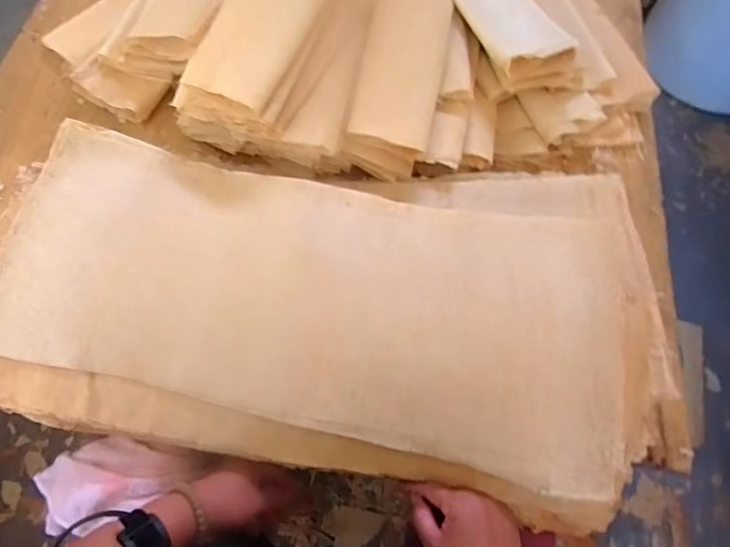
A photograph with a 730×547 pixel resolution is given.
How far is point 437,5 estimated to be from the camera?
729 millimetres

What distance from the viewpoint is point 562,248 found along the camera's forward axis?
0.59 metres

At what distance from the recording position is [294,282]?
57.1 cm

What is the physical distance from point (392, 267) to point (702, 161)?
48.31 inches

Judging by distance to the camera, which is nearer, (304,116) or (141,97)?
(304,116)

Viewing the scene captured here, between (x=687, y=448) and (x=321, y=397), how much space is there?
1.369ft

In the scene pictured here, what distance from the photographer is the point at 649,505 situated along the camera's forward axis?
1090mm

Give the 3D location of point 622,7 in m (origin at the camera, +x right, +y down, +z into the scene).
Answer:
(0.430, -0.449, 0.879)

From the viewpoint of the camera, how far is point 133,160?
1.980ft

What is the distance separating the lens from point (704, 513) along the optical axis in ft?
3.53

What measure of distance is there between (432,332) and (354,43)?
1.290ft

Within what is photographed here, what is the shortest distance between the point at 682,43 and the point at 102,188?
5.052ft

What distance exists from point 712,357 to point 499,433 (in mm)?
949

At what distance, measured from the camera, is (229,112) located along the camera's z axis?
588 mm

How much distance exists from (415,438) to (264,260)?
24.6 centimetres

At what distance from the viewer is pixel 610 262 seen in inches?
23.36

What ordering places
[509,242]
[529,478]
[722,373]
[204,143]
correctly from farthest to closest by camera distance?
[722,373] → [204,143] → [509,242] → [529,478]

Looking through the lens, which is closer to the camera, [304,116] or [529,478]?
[529,478]

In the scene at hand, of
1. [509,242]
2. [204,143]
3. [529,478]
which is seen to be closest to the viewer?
[529,478]

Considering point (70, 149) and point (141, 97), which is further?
point (141, 97)

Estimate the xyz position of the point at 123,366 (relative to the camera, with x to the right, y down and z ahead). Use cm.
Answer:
(-24.7, 9.5, 52.5)

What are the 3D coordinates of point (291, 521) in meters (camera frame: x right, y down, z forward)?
(-0.138, 0.457, 0.988)

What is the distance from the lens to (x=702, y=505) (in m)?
1.08
